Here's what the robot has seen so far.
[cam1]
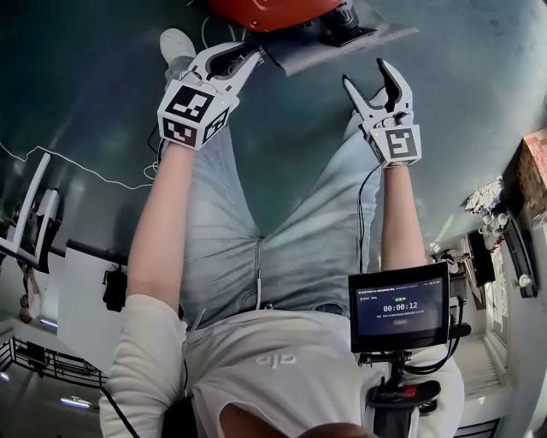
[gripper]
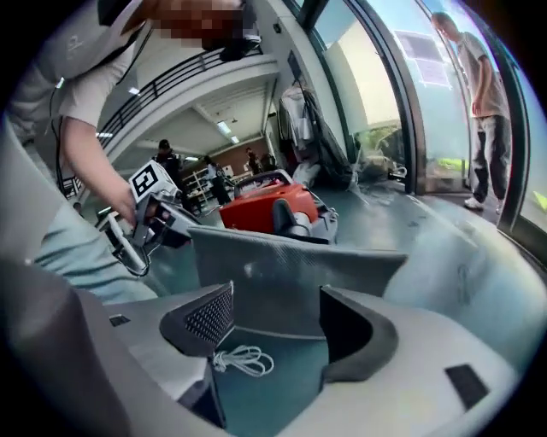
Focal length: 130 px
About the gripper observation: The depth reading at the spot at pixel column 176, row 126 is 2.57m.
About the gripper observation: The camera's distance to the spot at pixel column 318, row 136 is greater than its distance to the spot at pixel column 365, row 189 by 0.20m.
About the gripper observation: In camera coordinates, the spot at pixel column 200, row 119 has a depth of 2.87m.
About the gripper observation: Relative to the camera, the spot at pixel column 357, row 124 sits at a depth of 1.24m.
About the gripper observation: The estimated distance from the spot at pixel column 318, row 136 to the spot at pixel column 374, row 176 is 0.77m.
